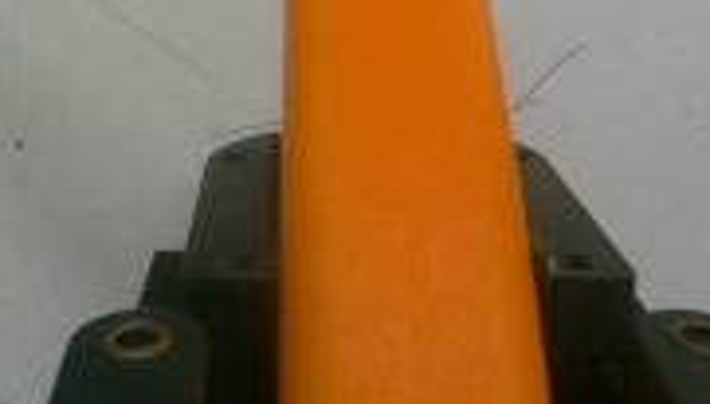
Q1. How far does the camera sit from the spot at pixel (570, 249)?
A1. Approx. 8.4 centimetres

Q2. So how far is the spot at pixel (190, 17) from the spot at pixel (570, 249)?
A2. Approx. 17.5 centimetres

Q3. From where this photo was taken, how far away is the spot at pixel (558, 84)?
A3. Approx. 23.3 centimetres

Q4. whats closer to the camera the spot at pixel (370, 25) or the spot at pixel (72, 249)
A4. The spot at pixel (370, 25)

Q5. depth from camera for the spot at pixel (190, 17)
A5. Approx. 23.6 centimetres

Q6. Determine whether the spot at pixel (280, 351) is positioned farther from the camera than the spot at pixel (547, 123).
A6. No

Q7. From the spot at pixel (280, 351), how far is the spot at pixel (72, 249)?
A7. Approx. 13.0 centimetres

